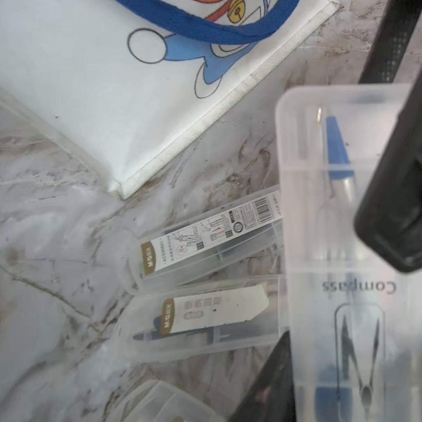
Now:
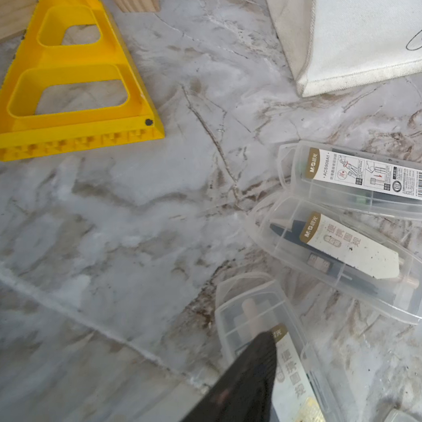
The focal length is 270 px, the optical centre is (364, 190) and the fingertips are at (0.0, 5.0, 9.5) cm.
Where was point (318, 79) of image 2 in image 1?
[131, 175]
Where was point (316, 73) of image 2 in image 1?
[124, 171]
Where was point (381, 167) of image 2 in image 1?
[217, 220]
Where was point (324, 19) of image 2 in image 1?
[85, 130]
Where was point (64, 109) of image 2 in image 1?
out of view
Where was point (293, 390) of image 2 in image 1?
out of view
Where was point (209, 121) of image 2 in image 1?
[40, 278]
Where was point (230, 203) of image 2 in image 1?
[94, 340]
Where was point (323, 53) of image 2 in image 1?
[116, 152]
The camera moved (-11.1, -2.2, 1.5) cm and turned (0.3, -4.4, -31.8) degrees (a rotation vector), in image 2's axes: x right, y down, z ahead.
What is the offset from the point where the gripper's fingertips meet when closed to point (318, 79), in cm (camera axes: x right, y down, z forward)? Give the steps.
Match in image 1: (131, 175)
Lens distortion: small
With the camera's turn undone = (131, 175) rotated by (-0.3, 4.4, 31.8) degrees = (203, 69)
Disparity in x = 203 - 318 = -115 px
Pixels from centre = 203 - 364 = -161 px
Depth = (focal length * move right - pixels from centre * move ahead) / disparity = (270 * (-11.1) - (-161) * 1.5) / (-115) = (-2997 - (-241.5)) / (-115) = -2755.5 / (-115) = 24.0 cm
Right of the camera ~ -4.1 cm
Down from the camera ~ -9.2 cm
From the fingertips = (right, down, depth) - fingertips = (-4.1, -9.2, 24.0) - (0.0, 5.0, 9.5) = (-4.1, -14.2, 14.5) cm
Would closing now pinch that exact spot? no
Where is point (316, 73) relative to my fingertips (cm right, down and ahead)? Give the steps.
Match in image 1: (124, 171)
Lens distortion: small
With the camera's turn undone = (124, 171) rotated by (-0.3, 4.4, 31.8) degrees = (200, 62)
Disparity in x = 200 - 316 = -116 px
Pixels from centre = 200 - 364 = -164 px
Depth = (focal length * move right - pixels from centre * move ahead) / disparity = (270 * (-11.1) - (-164) * 1.5) / (-116) = (-2997 - (-246)) / (-116) = -2751 / (-116) = 23.7 cm
Right of the camera ~ -4.2 cm
Down from the camera ~ -9.6 cm
From the fingertips = (right, down, depth) - fingertips = (-4.2, -9.6, 23.7) - (0.0, 5.0, 9.5) = (-4.2, -14.6, 14.2) cm
Would closing now pinch that exact spot? no
